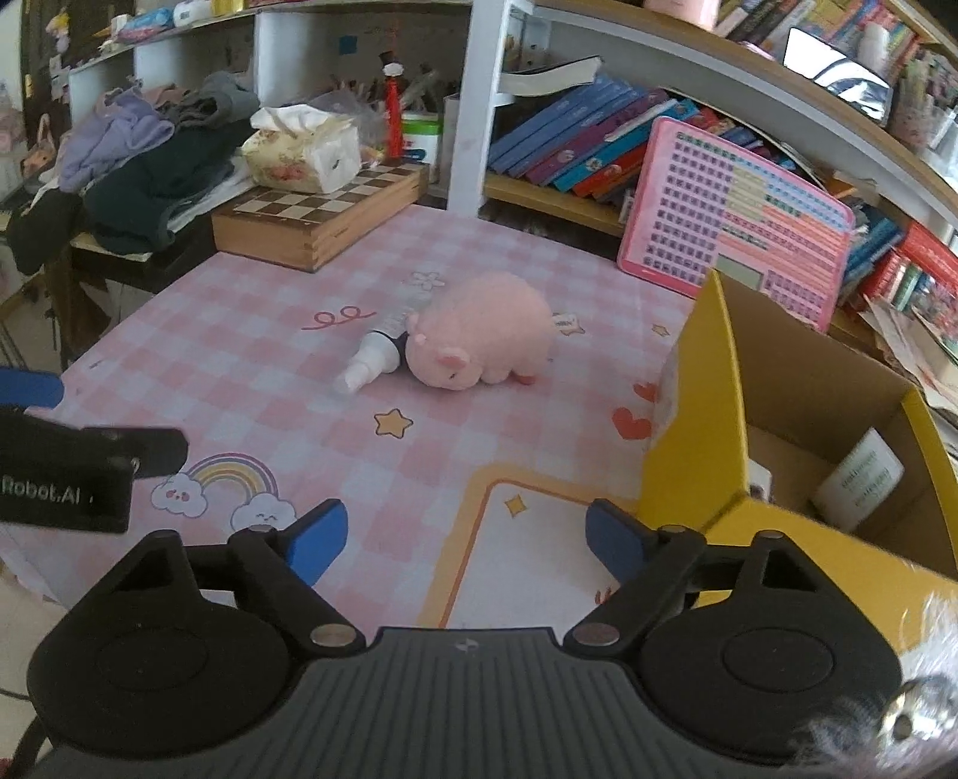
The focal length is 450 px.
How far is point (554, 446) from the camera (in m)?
0.30
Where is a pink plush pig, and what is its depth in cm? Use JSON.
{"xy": [490, 328], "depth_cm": 29.2}
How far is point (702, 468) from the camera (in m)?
0.19
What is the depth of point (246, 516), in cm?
23.4
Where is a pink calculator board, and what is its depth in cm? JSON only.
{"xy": [713, 204], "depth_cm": 46.0}
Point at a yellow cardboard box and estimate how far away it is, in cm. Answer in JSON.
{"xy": [749, 382], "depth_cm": 32.2}
